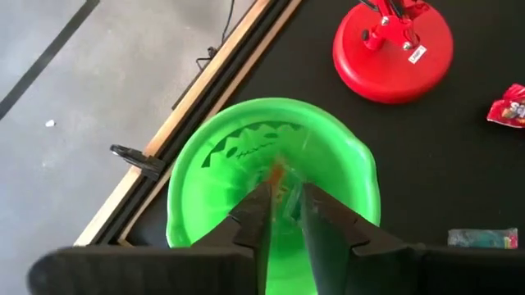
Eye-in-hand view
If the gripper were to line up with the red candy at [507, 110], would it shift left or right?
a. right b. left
a. right
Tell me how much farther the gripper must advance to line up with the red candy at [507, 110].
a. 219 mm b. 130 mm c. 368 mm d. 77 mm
a. 219 mm
